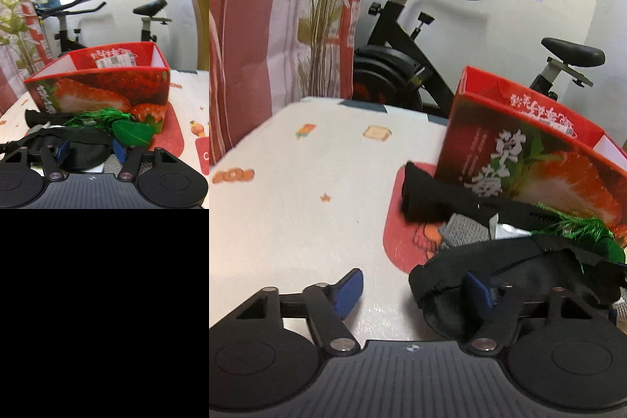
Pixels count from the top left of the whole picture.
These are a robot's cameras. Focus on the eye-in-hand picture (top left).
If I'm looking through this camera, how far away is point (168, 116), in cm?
It's about 24.1 centimetres away.
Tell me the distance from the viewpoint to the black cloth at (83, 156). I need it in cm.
It's about 13.1 centimetres away.
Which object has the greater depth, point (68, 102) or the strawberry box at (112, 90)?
Point (68, 102) is the farther one.
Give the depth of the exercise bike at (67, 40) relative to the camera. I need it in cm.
About 77.7 centimetres from the camera.
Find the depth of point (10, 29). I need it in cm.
I'd say 39.7 centimetres.
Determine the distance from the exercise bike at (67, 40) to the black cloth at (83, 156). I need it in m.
0.878 metres
